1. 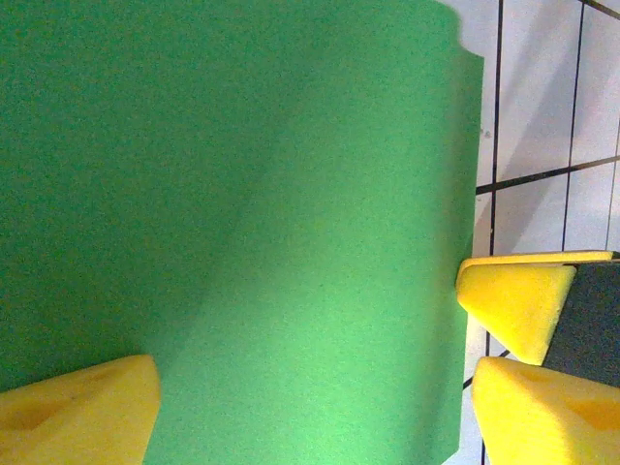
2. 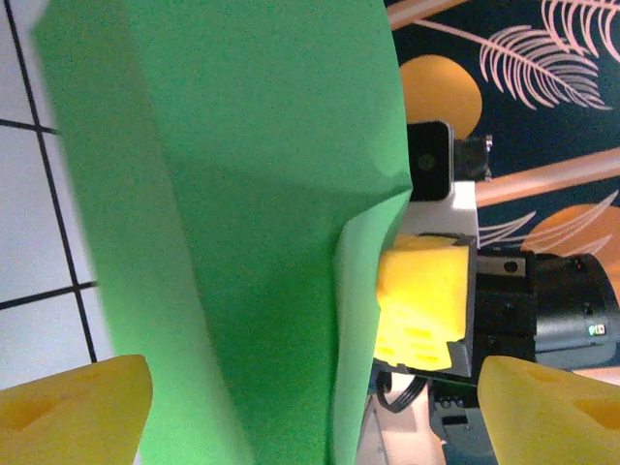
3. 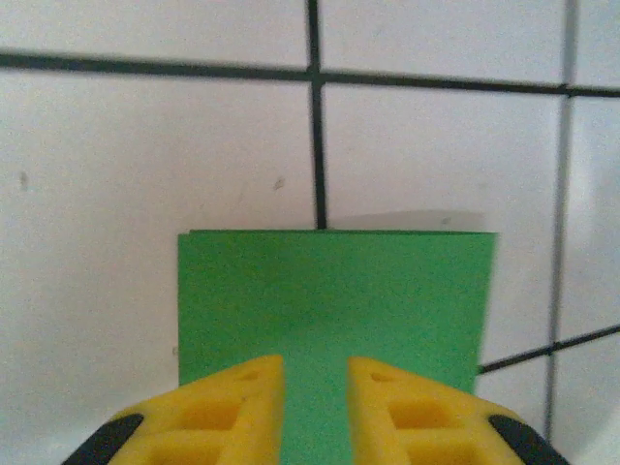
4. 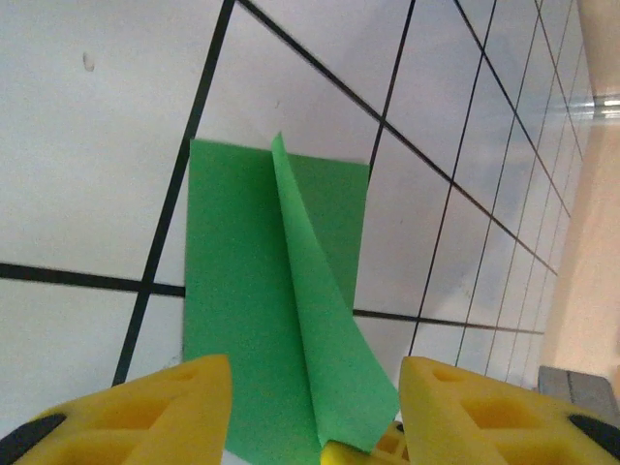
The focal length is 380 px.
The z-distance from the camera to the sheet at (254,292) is 14.9 cm.
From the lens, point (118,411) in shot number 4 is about 6.9 cm away.
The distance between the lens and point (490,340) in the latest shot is 40.3 cm.
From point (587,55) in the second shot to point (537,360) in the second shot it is 59.9 cm.
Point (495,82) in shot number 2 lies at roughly 66.1 cm from the camera.
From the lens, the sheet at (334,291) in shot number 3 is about 11.3 cm away.
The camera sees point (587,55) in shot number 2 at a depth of 61.2 cm.
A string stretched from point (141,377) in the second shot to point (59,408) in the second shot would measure 2.4 cm.
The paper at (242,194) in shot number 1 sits 10.4 cm from the camera.
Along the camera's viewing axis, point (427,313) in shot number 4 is 27.7 cm out.
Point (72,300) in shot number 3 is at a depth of 8.8 cm.
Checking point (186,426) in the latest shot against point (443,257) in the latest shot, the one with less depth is point (186,426) in the latest shot.
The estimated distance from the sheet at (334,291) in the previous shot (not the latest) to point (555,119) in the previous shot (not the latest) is 10.4 cm.
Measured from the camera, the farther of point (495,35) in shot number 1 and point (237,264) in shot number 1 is point (495,35) in shot number 1.
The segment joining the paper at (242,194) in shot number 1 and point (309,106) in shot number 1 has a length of 3.4 cm.
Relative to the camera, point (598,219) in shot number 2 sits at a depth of 60.3 cm.
